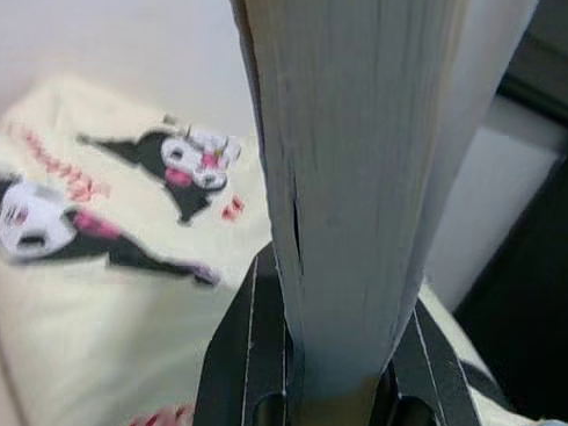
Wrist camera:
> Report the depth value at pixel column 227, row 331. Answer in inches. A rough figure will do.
It's 3 inches away.
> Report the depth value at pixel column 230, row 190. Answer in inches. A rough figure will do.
It's 29 inches away.
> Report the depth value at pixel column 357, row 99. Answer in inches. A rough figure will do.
It's 2 inches away.
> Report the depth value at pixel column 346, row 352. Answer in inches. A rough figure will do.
It's 3 inches away.
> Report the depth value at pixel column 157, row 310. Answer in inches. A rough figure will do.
It's 14 inches away.
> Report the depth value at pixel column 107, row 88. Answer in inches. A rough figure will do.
It's 30 inches away.
